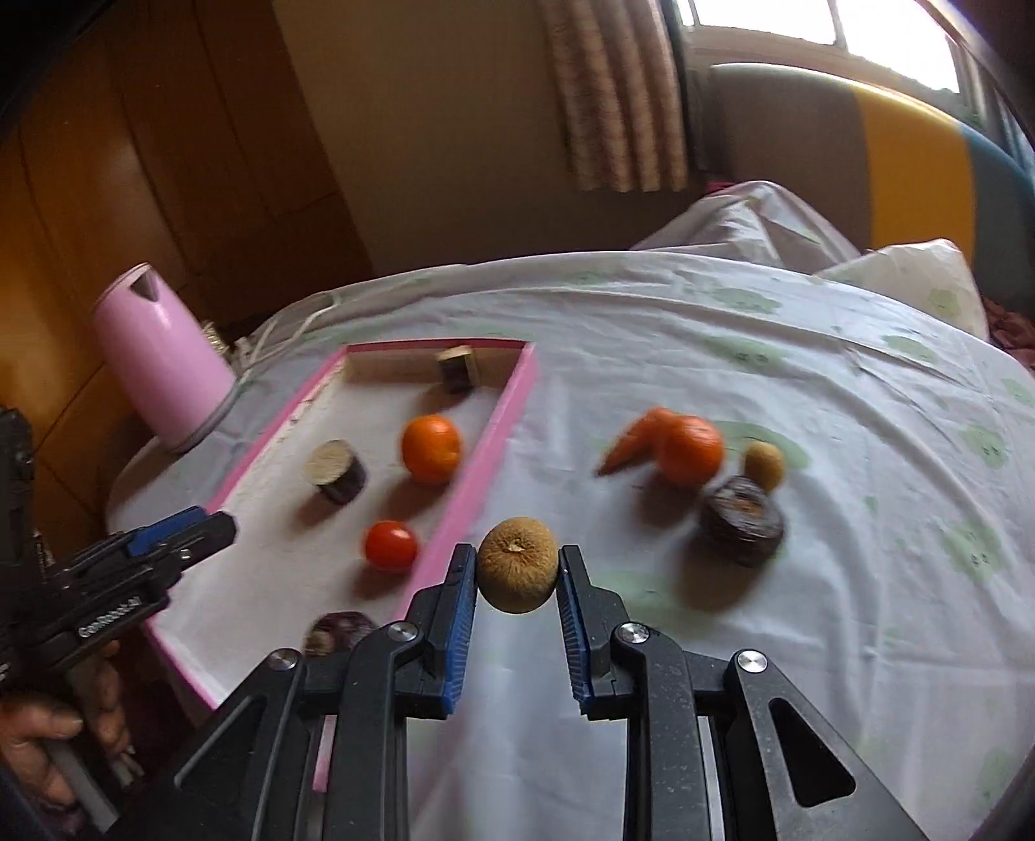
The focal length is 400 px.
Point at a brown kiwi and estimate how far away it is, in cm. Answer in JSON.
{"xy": [518, 573], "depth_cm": 10.7}
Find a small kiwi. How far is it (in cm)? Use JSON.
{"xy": [764, 464], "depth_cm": 17.5}
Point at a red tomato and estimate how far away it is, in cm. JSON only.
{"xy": [390, 545], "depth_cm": 18.6}
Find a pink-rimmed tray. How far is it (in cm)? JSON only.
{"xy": [499, 440], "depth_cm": 23.5}
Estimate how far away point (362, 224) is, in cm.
145.3
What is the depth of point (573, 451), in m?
0.24
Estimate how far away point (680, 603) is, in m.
0.16
